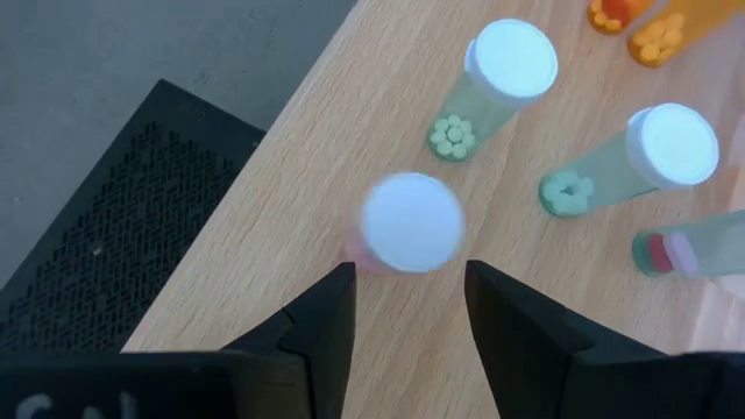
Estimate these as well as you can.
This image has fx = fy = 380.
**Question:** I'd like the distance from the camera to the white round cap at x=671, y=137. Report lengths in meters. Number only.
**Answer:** 0.110

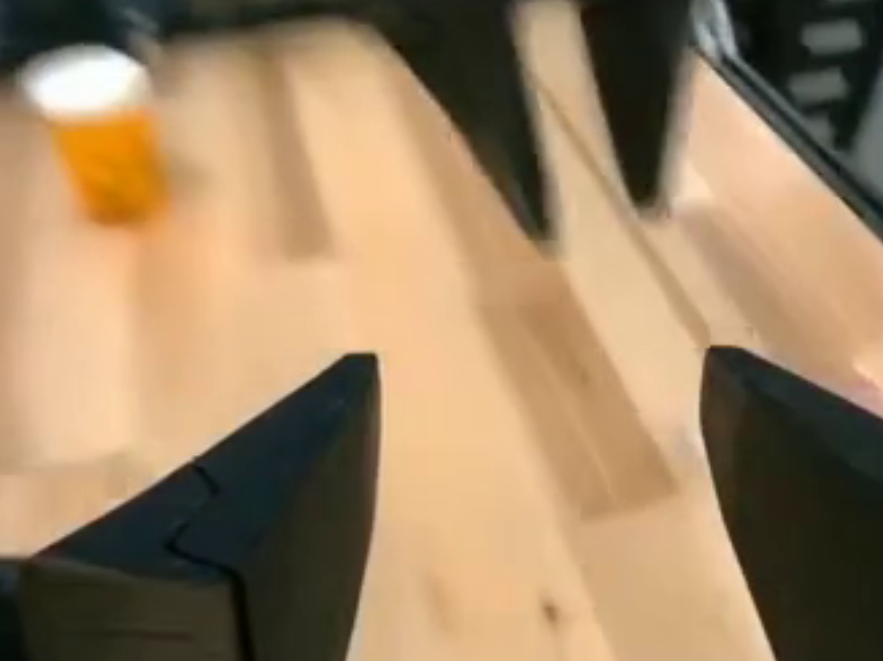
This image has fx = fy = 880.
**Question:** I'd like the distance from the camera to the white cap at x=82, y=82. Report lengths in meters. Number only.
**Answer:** 0.371

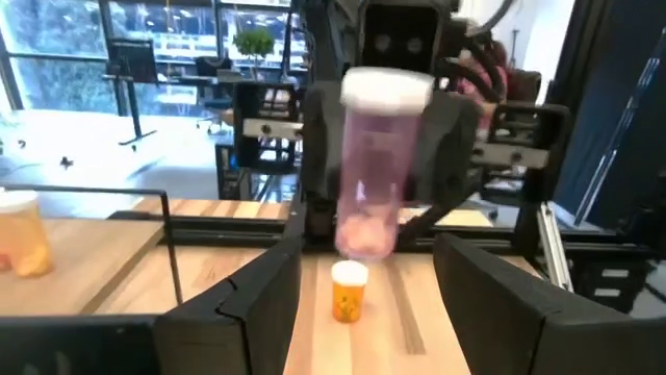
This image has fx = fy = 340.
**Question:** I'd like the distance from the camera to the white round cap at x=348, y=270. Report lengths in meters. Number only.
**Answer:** 0.424

